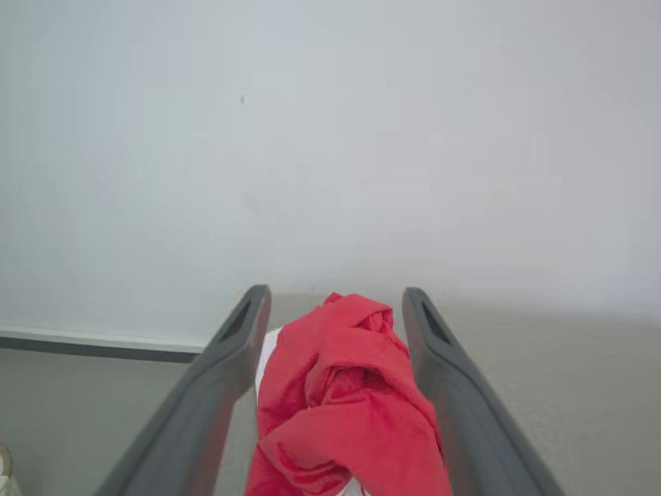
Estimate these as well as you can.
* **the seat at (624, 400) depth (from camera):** 42.5 cm
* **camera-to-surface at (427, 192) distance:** 56.6 cm
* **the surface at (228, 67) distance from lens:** 49.6 cm
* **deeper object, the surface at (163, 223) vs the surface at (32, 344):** the surface at (32, 344)
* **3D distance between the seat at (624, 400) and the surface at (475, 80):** 49.8 cm
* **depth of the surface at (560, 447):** 35.9 cm
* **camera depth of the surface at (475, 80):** 49.0 cm
